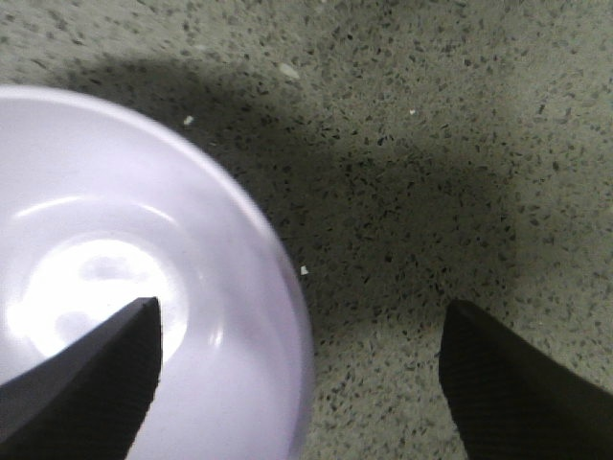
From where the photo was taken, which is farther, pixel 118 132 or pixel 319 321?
pixel 319 321

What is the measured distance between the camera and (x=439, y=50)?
0.178 meters

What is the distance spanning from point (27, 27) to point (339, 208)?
12.1cm

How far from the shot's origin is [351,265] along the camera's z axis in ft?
0.601

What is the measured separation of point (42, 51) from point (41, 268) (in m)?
0.072

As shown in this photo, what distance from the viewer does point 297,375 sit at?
128mm

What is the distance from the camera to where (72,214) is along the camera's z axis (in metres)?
0.159

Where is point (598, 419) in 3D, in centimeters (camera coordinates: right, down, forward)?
(4.3, 3.0, 7.1)

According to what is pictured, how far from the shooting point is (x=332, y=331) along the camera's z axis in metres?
0.185

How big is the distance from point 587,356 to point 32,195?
8.43 inches

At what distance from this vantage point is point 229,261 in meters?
0.156

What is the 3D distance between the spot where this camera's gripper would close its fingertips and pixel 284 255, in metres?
0.021

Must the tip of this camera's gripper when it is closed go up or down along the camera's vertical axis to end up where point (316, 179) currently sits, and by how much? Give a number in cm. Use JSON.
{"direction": "up", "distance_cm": 4.3}

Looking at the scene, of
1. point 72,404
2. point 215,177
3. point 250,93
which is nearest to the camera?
point 72,404

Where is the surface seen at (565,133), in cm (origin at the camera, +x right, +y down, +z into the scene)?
(10.0, -3.1, 18.4)

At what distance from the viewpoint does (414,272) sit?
0.608ft

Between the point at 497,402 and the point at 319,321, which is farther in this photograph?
the point at 319,321

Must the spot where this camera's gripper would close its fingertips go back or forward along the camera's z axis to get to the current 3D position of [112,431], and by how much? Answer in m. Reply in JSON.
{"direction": "back", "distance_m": 0.031}

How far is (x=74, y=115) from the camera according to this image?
125mm

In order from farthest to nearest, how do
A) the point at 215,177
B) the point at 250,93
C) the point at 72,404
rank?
1. the point at 250,93
2. the point at 215,177
3. the point at 72,404

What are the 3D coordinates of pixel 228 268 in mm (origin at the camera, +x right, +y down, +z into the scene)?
(-25, 18, 158)

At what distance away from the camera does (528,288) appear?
0.189 m

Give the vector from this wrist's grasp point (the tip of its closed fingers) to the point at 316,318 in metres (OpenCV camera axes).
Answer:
(0.004, 0.010, 0.064)

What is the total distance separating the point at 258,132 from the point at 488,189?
9.0cm

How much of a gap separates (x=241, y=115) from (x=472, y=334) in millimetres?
109

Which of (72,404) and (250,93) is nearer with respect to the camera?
(72,404)

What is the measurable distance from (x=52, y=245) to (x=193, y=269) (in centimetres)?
4.7
